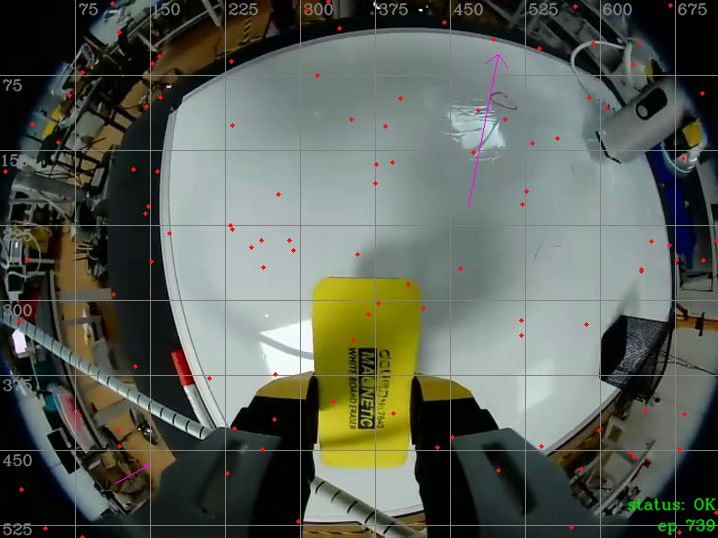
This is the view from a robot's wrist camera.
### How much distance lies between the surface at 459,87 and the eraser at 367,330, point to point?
Looks like 0.250 metres.

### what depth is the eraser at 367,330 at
0.094 metres.

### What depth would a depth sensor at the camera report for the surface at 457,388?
Maybe 0.084 metres.

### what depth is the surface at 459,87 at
Estimated at 0.174 metres.

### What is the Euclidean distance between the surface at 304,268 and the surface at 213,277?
Close to 0.086 metres.

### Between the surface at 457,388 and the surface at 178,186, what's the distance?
It comes to 0.285 metres.

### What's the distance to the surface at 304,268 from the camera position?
I'd estimate 0.174 metres.

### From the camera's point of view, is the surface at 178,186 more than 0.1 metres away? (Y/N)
Y.

